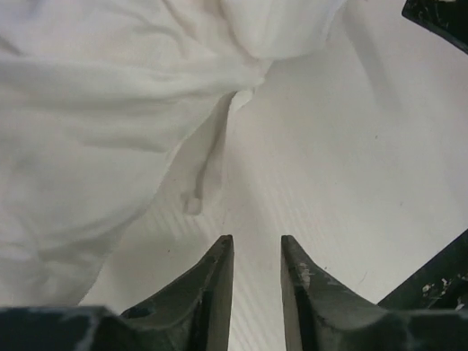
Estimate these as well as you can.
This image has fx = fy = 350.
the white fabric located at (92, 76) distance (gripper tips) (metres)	0.090
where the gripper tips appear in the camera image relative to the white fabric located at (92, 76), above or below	below
